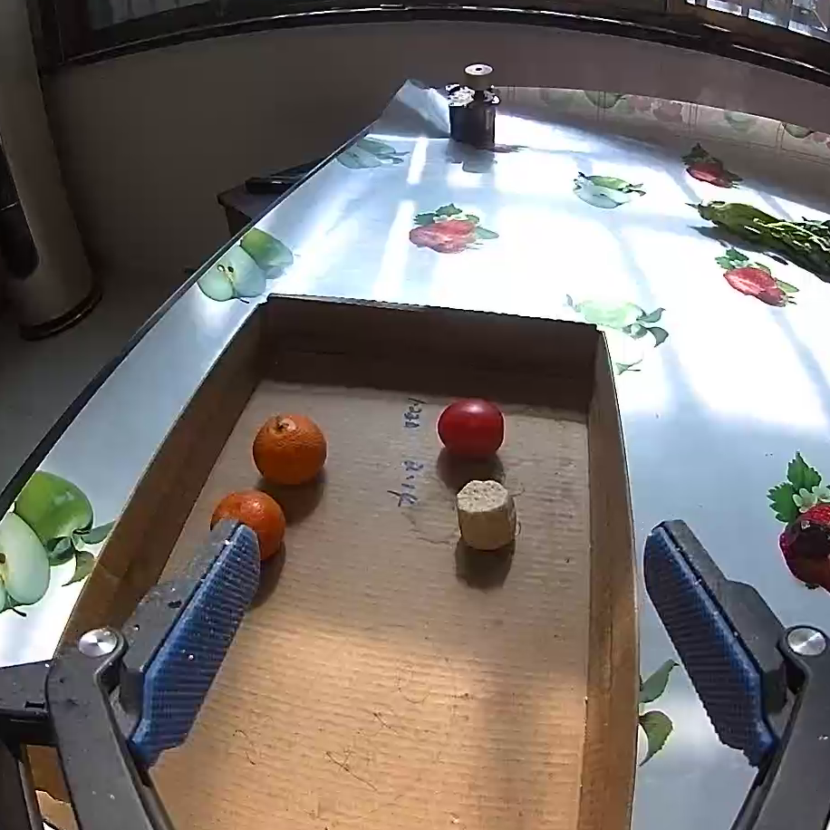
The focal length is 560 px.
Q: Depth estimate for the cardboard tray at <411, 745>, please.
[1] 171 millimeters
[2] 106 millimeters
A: [1]
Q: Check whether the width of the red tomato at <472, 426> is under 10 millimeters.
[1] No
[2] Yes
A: [1]
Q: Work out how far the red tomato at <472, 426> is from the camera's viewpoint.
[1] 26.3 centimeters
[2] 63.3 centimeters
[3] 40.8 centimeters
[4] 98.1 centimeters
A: [1]
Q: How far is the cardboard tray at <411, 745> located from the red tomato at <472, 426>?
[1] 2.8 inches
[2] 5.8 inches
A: [2]
